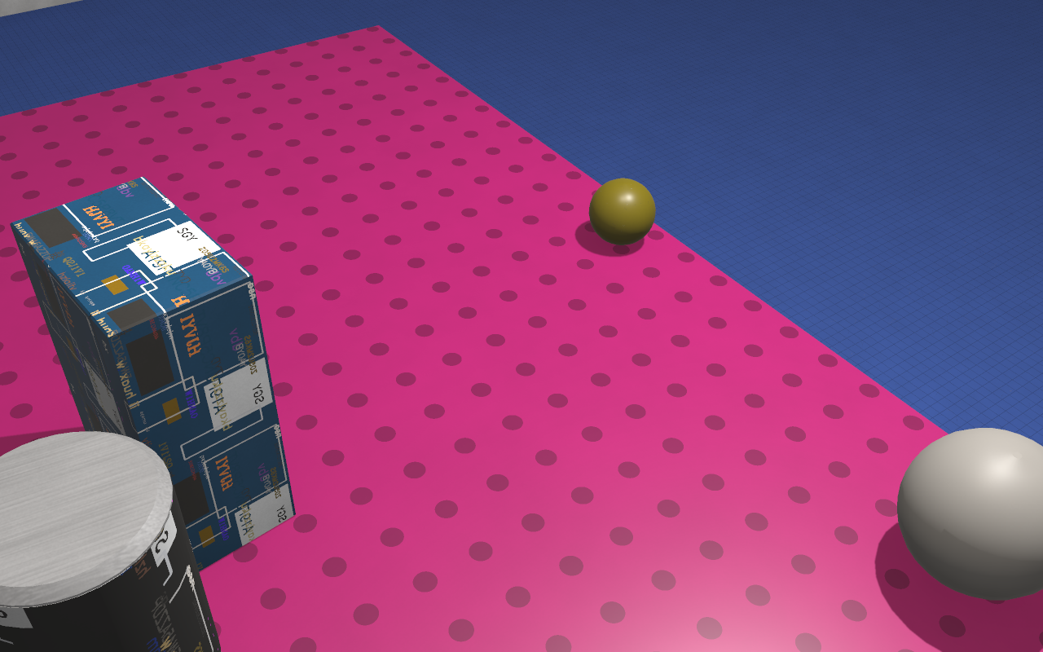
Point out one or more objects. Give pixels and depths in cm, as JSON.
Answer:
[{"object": "ball", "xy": [622, 211], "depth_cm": 61.3}]

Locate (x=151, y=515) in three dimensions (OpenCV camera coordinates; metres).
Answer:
(-0.123, 0.063, 0.326)

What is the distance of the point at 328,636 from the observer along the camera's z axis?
0.417 metres

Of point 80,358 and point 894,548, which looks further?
point 894,548

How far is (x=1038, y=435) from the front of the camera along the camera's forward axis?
1.390 m

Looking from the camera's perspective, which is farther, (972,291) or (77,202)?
(972,291)

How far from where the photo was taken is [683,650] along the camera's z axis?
0.417m

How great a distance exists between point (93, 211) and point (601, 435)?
26.4 centimetres

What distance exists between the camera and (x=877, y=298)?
5.316 feet

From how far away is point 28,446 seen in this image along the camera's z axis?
13.68 inches

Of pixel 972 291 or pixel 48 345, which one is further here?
pixel 972 291

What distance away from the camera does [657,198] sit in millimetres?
1833

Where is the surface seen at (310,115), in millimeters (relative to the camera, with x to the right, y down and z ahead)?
(-163, -163, 764)

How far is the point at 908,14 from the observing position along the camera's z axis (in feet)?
8.350

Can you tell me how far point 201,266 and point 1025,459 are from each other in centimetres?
34.1

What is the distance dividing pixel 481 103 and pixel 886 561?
483mm

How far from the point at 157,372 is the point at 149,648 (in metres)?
0.098

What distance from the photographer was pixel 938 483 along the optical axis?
1.361ft
